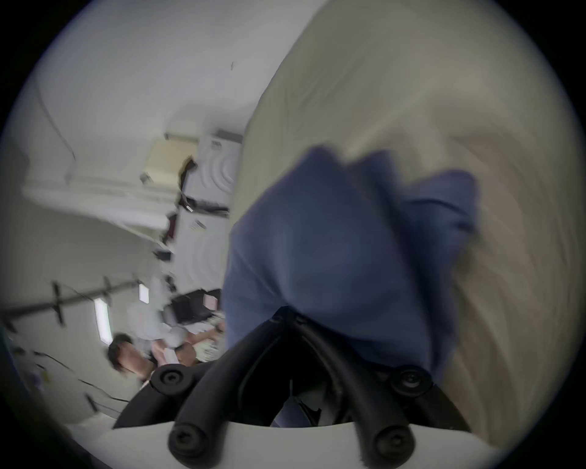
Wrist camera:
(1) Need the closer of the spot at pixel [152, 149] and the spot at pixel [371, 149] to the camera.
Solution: The spot at pixel [371, 149].
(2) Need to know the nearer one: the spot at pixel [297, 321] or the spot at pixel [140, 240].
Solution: The spot at pixel [297, 321].
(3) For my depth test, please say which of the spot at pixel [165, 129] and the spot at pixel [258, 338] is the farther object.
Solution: The spot at pixel [165, 129].
